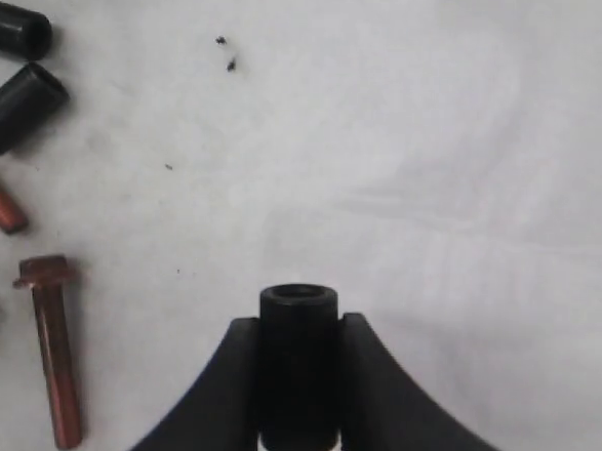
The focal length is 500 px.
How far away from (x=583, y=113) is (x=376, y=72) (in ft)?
0.229

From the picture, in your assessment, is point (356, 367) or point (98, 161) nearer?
point (356, 367)

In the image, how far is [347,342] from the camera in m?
0.102

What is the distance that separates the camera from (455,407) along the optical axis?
17.8 cm

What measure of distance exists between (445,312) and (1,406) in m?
0.166

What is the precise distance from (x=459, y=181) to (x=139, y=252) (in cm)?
11.6

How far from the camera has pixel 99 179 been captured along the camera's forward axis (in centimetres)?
18.3

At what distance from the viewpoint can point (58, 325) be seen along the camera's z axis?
179 millimetres

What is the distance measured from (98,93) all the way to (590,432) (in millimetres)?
207

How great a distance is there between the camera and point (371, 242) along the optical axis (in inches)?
6.98

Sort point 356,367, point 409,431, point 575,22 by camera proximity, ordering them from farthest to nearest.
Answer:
point 575,22, point 356,367, point 409,431

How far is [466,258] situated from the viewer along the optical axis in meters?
0.175

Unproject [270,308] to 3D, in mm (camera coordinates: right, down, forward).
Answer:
(-6, 17, 107)

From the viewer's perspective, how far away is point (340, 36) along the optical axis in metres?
0.174

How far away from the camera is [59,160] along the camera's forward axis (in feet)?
0.603

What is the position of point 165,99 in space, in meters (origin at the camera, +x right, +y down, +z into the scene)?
(-0.049, -0.045, 0.180)

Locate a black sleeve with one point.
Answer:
[298,372]

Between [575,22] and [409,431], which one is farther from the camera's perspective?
[575,22]
